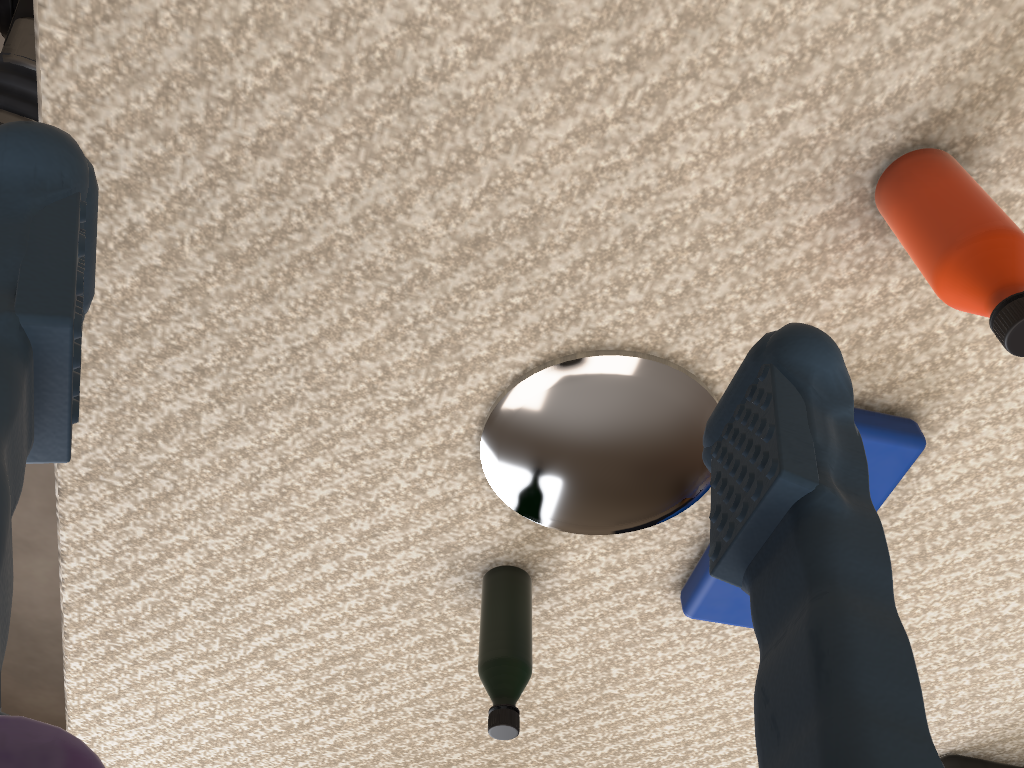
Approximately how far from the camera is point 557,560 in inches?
26.03

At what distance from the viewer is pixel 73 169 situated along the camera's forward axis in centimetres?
10.7

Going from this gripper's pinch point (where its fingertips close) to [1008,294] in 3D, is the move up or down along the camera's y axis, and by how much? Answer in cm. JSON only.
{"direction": "up", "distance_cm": 2.6}

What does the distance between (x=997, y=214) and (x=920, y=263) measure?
0.04 m

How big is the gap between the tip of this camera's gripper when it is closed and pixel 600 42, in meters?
0.32

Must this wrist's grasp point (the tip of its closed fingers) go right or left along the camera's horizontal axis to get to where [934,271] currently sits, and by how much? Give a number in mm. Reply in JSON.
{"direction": "right", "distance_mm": 207}

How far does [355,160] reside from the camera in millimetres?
452

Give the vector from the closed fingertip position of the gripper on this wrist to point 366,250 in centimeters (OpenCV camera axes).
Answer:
(-7.3, -6.5, 35.2)

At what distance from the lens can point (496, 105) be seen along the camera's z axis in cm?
43.2

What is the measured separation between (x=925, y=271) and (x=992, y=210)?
38 mm

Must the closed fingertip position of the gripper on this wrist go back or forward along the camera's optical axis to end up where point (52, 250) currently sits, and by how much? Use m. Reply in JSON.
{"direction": "back", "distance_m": 0.038}

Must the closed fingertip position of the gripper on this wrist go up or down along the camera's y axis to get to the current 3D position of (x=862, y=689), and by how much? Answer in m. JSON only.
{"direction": "down", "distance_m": 0.043}

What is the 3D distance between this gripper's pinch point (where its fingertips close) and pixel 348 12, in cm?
32.4

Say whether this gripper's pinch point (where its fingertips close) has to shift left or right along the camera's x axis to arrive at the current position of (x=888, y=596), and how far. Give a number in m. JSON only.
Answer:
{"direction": "right", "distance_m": 0.056}

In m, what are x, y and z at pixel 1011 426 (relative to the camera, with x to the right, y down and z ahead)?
(0.336, 0.029, 0.566)

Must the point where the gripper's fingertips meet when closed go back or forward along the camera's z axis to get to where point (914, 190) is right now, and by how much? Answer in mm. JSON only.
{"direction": "forward", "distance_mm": 285}

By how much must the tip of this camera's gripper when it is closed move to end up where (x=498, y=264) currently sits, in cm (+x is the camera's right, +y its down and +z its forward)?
(0.3, -5.8, 35.7)

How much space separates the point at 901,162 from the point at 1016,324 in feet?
0.43

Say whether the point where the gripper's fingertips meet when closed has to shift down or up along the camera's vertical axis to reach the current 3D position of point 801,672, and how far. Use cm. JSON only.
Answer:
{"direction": "down", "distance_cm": 4.4}

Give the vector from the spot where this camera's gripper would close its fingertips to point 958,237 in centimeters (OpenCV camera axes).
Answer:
(21.3, -5.4, 24.5)
